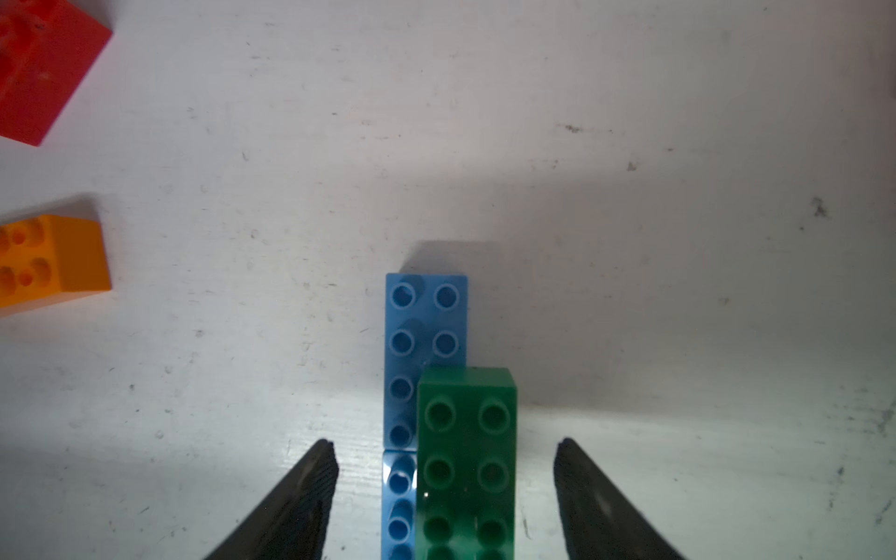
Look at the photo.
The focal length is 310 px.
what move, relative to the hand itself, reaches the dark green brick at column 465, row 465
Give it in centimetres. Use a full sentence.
In the tool frame, the dark green brick at column 465, row 465 is offset from the fingertips by 0.6 centimeters to the right, 0.4 centimeters down and 0.0 centimeters forward.
